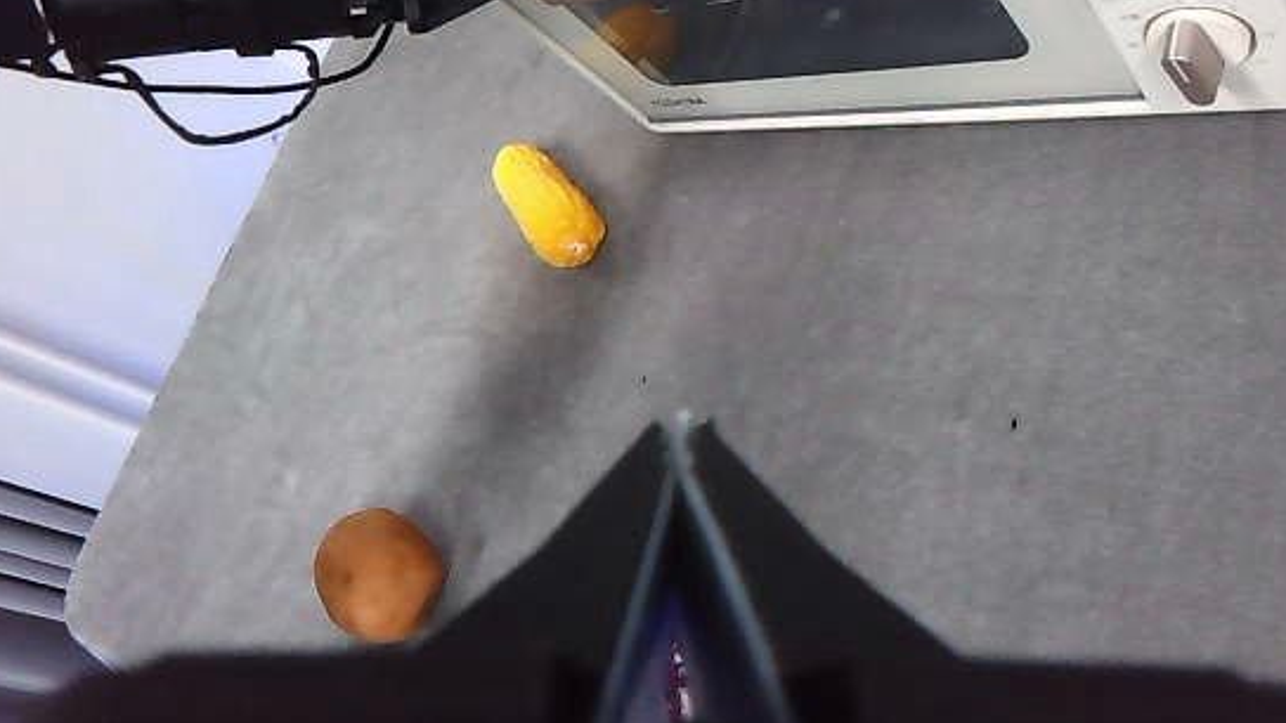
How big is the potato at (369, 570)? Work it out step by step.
True size ≈ 7.2 cm
Endpoints: (323, 543), (431, 606)
Size in the image = √((431 − 323)² + (606 − 543)²) = 125 px
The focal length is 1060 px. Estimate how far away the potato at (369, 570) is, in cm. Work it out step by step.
Distance from the camera = focal length × true size ÷ size in the image = 1060 × 7.2 ÷ 125 = 61.1 cm
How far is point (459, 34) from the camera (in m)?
0.90
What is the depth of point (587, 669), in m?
0.07
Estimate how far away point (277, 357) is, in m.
0.84
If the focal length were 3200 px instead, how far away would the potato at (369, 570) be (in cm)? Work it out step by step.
Distance from the camera = focal length × true size ÷ size in the image = 3200 × 7.2 ÷ 125 = 184.3 cm
